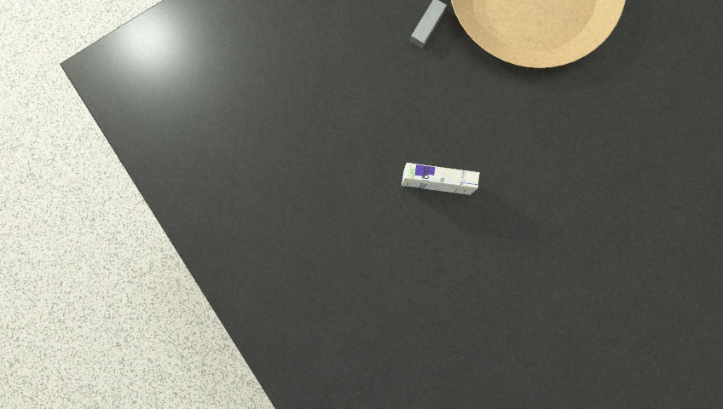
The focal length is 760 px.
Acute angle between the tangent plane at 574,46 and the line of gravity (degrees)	48
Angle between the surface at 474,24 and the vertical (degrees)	49
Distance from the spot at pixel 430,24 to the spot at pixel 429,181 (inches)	9.3
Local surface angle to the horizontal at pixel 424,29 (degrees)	0
